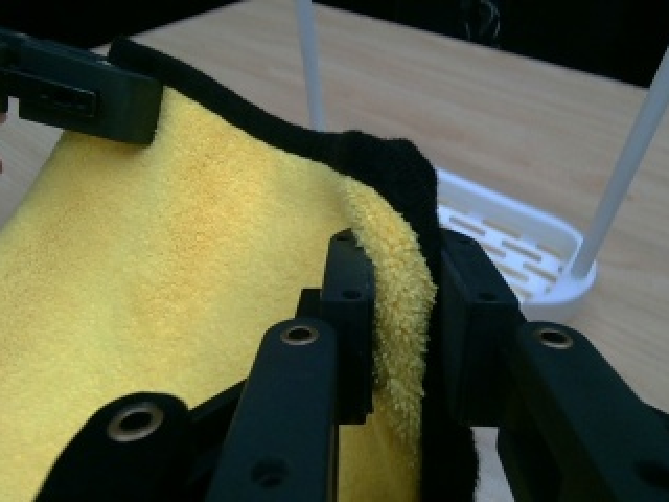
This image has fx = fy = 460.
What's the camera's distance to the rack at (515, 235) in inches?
9.3 in
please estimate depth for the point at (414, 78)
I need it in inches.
16.2 in
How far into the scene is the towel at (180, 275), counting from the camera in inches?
6.0 in
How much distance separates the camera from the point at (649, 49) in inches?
60.6 in
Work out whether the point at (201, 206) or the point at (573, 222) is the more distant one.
The point at (573, 222)
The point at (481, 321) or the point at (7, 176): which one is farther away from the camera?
The point at (7, 176)
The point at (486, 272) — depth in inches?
3.2 in
